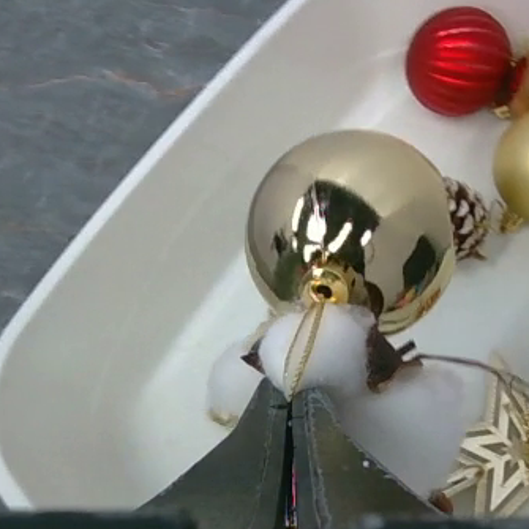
1. After img = np.flipud(img), which side of the red ball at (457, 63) is the gold bauble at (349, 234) on, left or right?
left
2. Would a student be correct in claiming the camera is closer to the gold bauble than to the red ball?
yes
3. Sorting the red ball and the gold bauble by pixel row counted from the top, smallest first, which ends up first in the list: the gold bauble or the red ball?
the red ball
4. Which side of the red ball would I tap, left or right as seen in the image, to move it farther from the gold bauble?
left
5. Does the red ball fail to be farther from the camera than the gold bauble?
no
